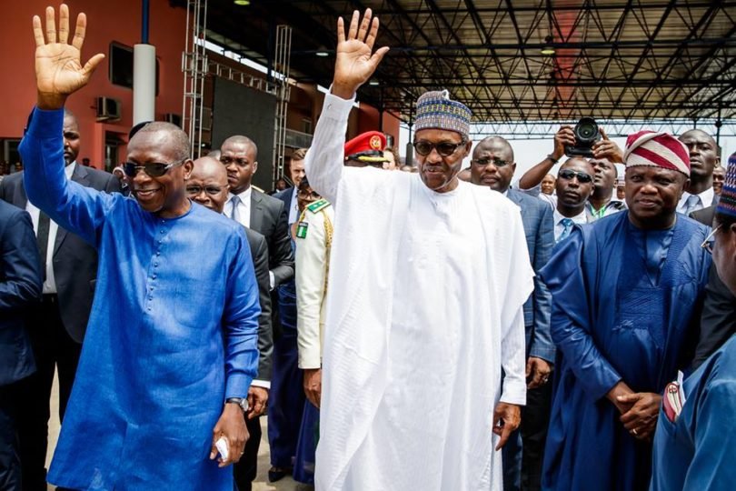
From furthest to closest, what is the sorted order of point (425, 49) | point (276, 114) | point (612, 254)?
point (425, 49)
point (276, 114)
point (612, 254)

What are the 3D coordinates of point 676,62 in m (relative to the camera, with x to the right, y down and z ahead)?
(10.71, -6.36, 22.09)

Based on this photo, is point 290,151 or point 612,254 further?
point 290,151

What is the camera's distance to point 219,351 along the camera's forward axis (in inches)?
94.3

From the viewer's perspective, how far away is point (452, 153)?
2672 millimetres

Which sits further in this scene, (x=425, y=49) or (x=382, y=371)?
(x=425, y=49)

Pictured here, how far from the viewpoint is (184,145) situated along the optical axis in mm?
2418

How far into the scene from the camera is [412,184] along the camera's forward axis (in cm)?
272

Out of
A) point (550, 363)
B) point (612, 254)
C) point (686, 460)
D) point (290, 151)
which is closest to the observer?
point (686, 460)

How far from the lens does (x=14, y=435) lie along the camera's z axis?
2.97m

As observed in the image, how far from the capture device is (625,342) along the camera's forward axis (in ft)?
8.58

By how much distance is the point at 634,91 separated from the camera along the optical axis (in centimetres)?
2927

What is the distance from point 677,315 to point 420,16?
17562 millimetres

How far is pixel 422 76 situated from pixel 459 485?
84.9 ft

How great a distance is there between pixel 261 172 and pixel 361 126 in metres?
16.6

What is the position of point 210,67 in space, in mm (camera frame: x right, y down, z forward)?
(-4553, -5131, 18375)

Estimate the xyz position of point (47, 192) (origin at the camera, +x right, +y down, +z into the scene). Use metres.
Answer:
(-1.08, -0.18, 2.14)

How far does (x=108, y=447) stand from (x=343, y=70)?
1.59m

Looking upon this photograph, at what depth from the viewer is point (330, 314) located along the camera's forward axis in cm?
254

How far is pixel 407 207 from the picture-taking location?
2.66 metres

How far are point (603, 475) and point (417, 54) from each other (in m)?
22.0

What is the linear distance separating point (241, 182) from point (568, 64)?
2150 centimetres

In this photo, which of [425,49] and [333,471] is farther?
[425,49]
